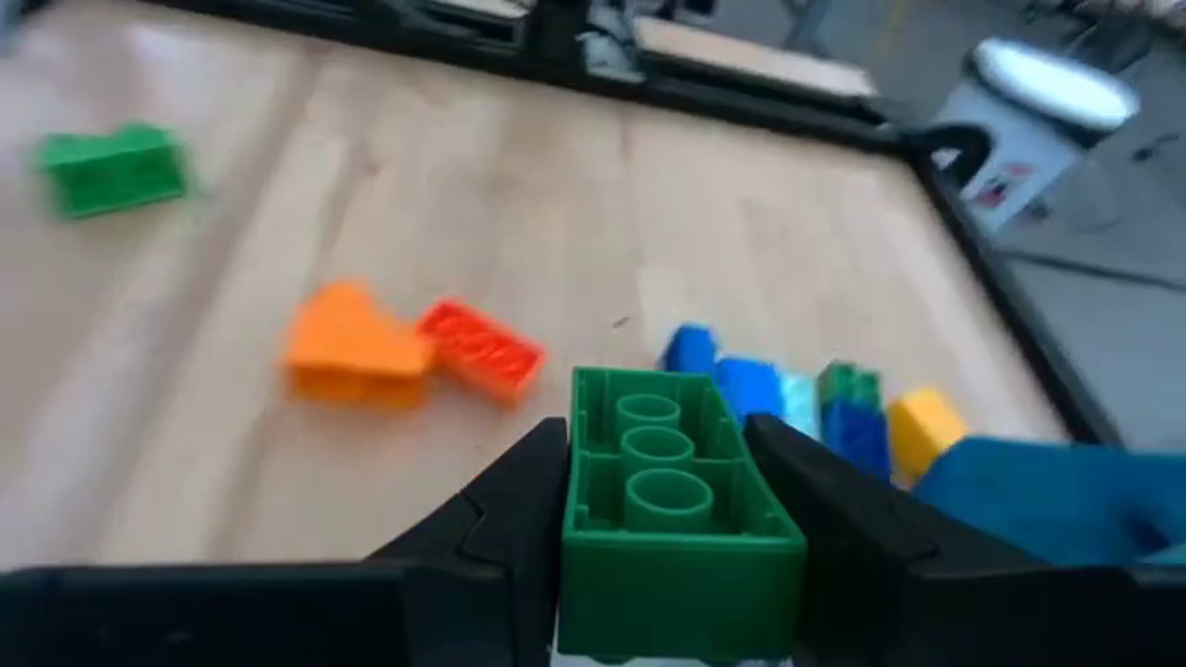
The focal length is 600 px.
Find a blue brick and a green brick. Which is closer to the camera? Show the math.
Blue brick: at (690, 358), depth ≈ 32.3 cm
Green brick: at (681, 577), depth ≈ 7.7 cm
Comparison: 7.7 < 32.3
Closer to the camera: green brick
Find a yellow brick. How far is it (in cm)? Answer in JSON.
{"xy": [929, 428], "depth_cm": 33.3}
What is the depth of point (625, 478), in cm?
9.2
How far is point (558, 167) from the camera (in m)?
0.451
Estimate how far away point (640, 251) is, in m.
0.415
